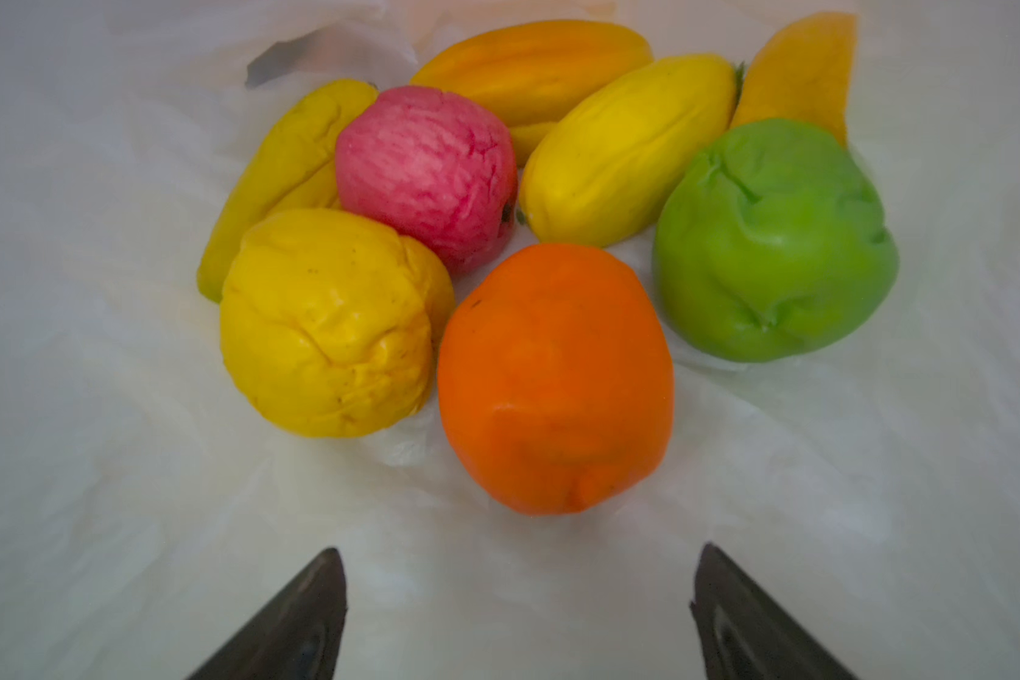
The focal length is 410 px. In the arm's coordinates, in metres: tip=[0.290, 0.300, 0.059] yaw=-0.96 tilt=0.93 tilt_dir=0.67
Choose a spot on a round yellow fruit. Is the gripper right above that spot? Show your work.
Round yellow fruit: at (332, 322)
Spot straight below the gripper: (527, 564)
Gap right in the image ≈ -0.049 m
Gap up in the image ≈ 0.057 m
Image right, in the arm's axes = (cos(yaw), sin(yaw)) = (cos(-0.96), sin(-0.96)) = (0.574, -0.819)
Image up, in the arm's axes = (-sin(yaw), cos(yaw)) = (0.819, 0.574)
Move = gap right * image right + gap up * image up = -0.049 * (0.574, -0.819) + 0.057 * (0.819, 0.574) = (0.019, 0.073) m
Goal = tip + move = (0.290, 0.300) + (0.019, 0.073) = (0.309, 0.373) m
Length of the move = sqrt(0.019^2 + 0.073^2) = 0.075 m
Lined up (within 0.02 m)? 0.075 >= 0.02, so no
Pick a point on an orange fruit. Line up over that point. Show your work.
Orange fruit: at (554, 385)
Spot straight below the gripper: (527, 564)
Gap right in the image ≈ 0.011 m
Gap up in the image ≈ 0.038 m
Image right, in the arm's axes = (cos(yaw), sin(yaw)) = (cos(-0.96), sin(-0.96)) = (0.574, -0.819)
Image up, in the arm's axes = (-sin(yaw), cos(yaw)) = (0.819, 0.574)
Move = gap right * image right + gap up * image up = 0.011 * (0.574, -0.819) + 0.038 * (0.819, 0.574) = (0.037, 0.013) m
Goal = tip + move = (0.290, 0.300) + (0.037, 0.013) = (0.327, 0.313) m
Length of the move = sqrt(0.037^2 + 0.013^2) = 0.039 m
Lined up to begin with (within 0.02 m)? 0.039 >= 0.02, so no
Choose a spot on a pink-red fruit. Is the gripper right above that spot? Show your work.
Pink-red fruit: at (428, 176)
Spot straight below the gripper: (527, 564)
Gap right in the image ≈ -0.028 m
Gap up in the image ≈ 0.109 m
Image right, in the arm's axes = (cos(yaw), sin(yaw)) = (cos(-0.96), sin(-0.96)) = (0.574, -0.819)
Image up, in the arm's axes = (-sin(yaw), cos(yaw)) = (0.819, 0.574)
Move = gap right * image right + gap up * image up = -0.028 * (0.574, -0.819) + 0.109 * (0.819, 0.574) = (0.073, 0.085) m
Goal = tip + move = (0.290, 0.300) + (0.073, 0.085) = (0.363, 0.385) m
Length of the move = sqrt(0.073^2 + 0.085^2) = 0.112 m
Lined up (within 0.02 m)? 0.112 >= 0.02, so no
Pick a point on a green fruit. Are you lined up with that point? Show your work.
Green fruit: at (775, 240)
Spot straight below the gripper: (527, 564)
Gap right in the image ≈ 0.074 m
Gap up in the image ≈ 0.076 m
Image right, in the arm's axes = (cos(yaw), sin(yaw)) = (cos(-0.96), sin(-0.96)) = (0.574, -0.819)
Image up, in the arm's axes = (-sin(yaw), cos(yaw)) = (0.819, 0.574)
Move = gap right * image right + gap up * image up = 0.074 * (0.574, -0.819) + 0.076 * (0.819, 0.574) = (0.105, -0.017) m
Goal = tip + move = (0.290, 0.300) + (0.105, -0.017) = (0.395, 0.283) m
Length of the move = sqrt(0.105^2 + (-0.017)^2) = 0.106 m
Lined up (within 0.02 m)? 0.106 >= 0.02, so no
